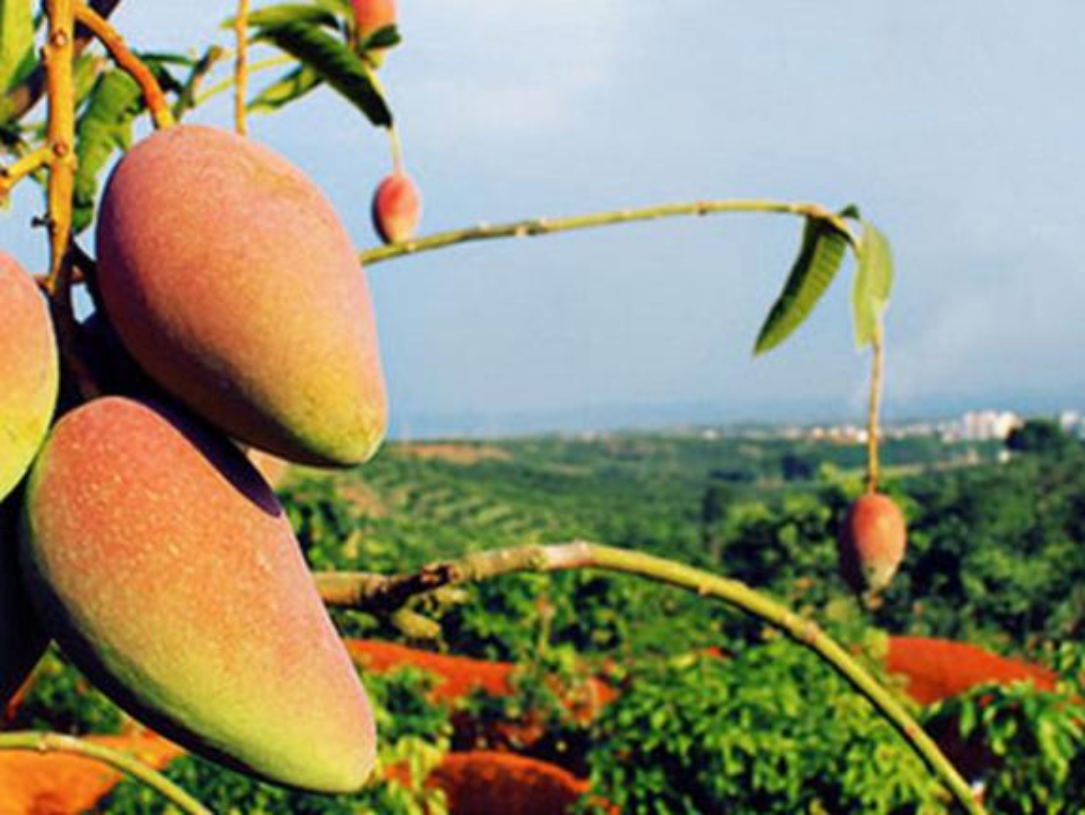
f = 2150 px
distance the cluster of mango at column 61, row 477 and the ripe mango at column 191, row 594
Answer in m.
About 0.047 m.
distance the spot at column 299, row 273 and the spot at column 263, row 275
Answer in m.
About 0.010 m.
distance the spot at column 6, row 606 and the spot at column 303, row 668
Answer in m.
About 0.084 m.
